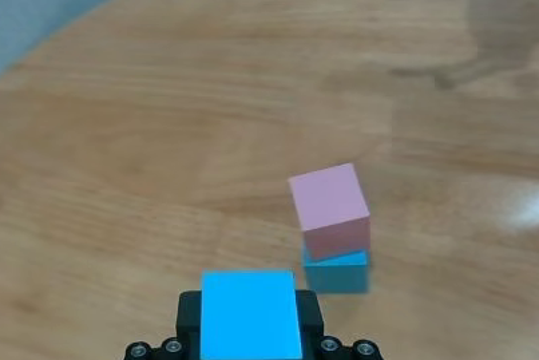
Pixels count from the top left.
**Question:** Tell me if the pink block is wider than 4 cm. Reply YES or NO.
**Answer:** NO

